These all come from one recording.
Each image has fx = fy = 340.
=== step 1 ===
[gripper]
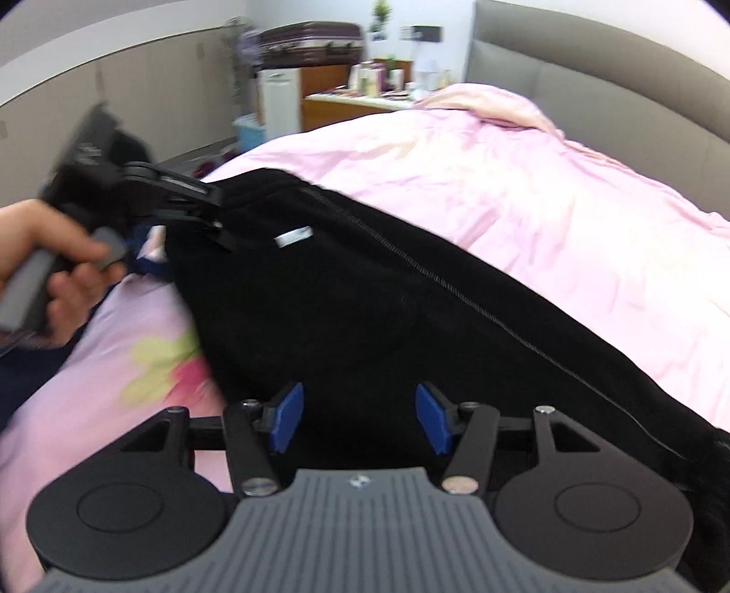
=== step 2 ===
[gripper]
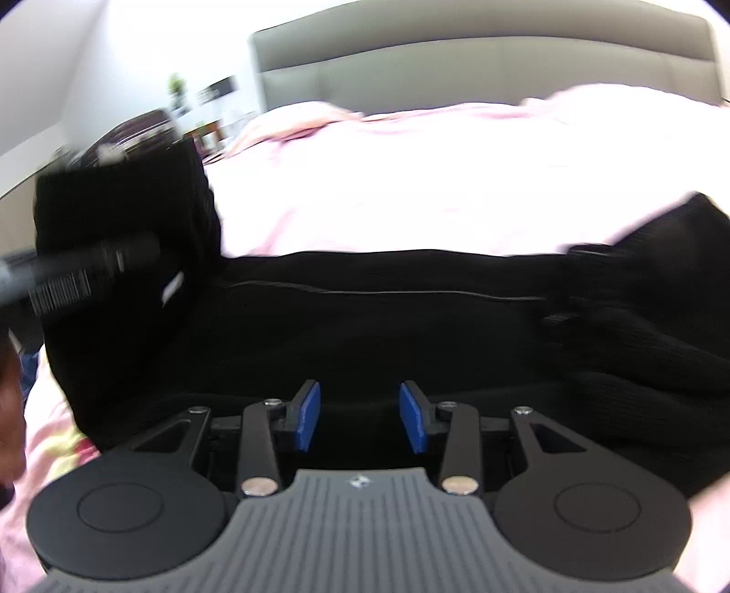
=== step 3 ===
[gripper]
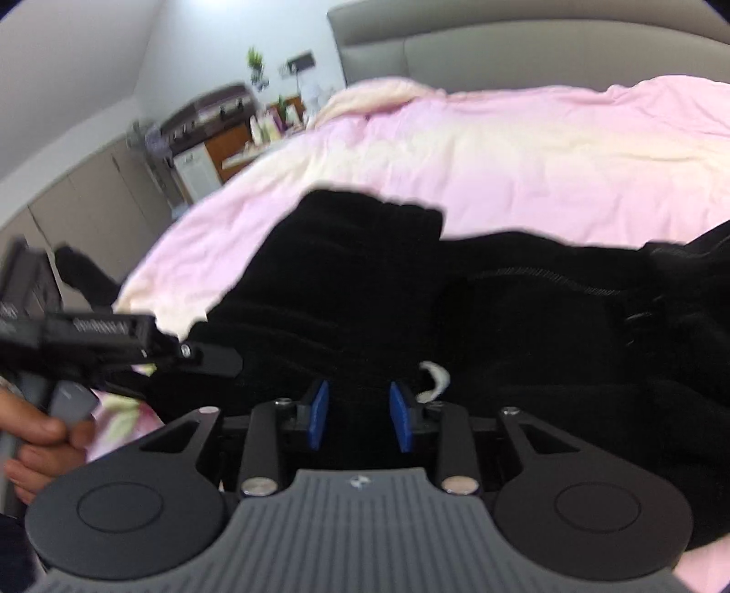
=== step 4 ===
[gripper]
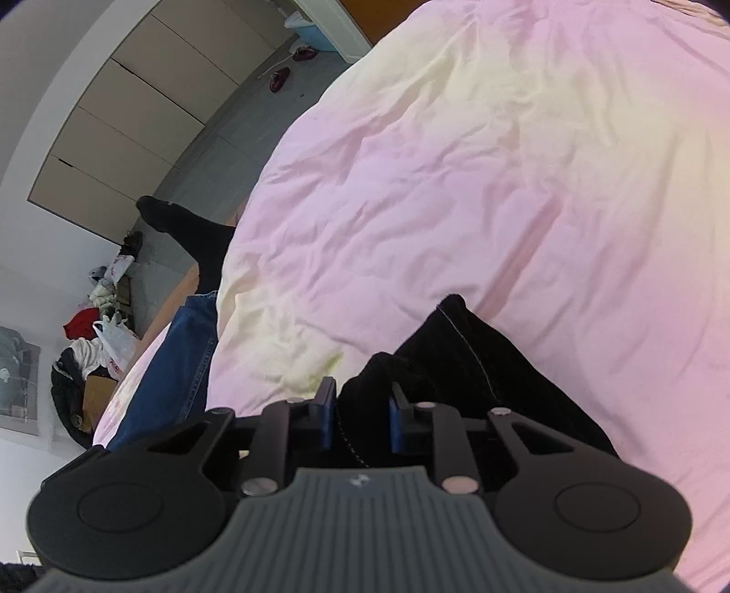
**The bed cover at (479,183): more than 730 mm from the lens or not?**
No

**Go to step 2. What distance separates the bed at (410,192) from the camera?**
415 mm

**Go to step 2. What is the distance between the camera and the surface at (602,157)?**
394 mm

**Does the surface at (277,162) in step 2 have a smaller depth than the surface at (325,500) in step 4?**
No

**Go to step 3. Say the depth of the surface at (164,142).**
1694 mm

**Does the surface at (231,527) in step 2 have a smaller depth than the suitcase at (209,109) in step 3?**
Yes

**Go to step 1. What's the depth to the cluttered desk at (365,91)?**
1292 mm

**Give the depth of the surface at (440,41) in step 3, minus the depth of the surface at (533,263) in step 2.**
666 mm

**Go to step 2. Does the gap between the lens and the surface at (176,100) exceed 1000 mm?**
Yes

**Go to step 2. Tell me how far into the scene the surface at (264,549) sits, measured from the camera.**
39 mm

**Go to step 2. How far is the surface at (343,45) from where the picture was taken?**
979 mm

